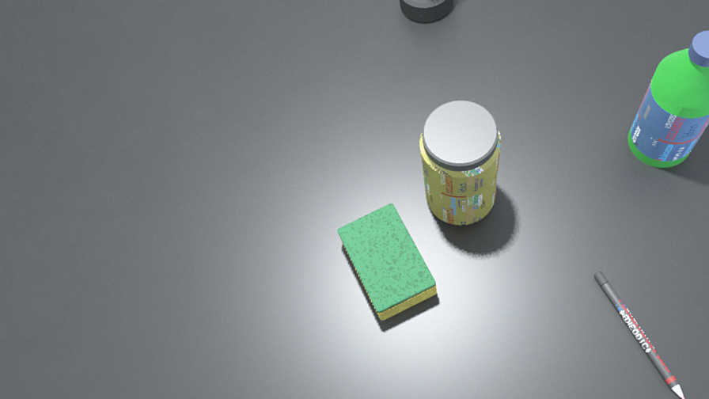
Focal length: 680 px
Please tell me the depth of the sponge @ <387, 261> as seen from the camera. 70.3 cm.
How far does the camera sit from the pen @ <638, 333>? 66.3 cm.
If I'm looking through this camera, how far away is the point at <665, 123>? 66.8 cm.
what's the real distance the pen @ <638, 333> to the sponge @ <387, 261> 25.6 cm.
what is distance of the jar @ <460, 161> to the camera 61.9 cm.
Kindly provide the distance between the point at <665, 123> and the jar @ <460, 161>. 21.9 cm.
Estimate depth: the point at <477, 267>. 72.3 cm.
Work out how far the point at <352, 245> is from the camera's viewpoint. 71.6 cm.
